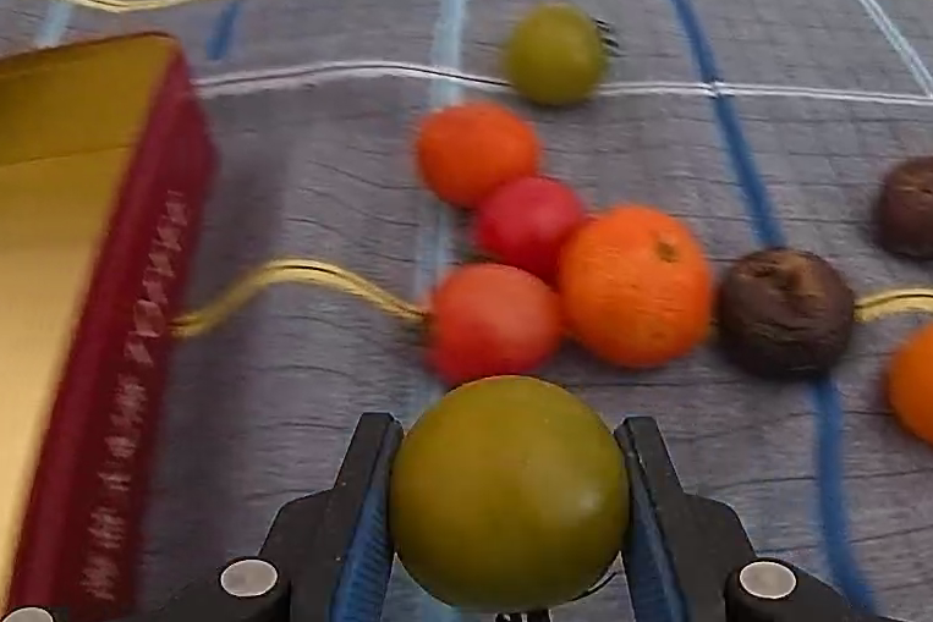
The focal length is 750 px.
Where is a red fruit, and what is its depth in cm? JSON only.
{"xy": [497, 319], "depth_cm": 17.3}
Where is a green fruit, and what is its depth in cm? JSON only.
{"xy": [510, 484], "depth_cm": 9.5}
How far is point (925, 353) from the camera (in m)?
0.165
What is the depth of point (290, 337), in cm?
17.2
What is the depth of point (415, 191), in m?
0.240
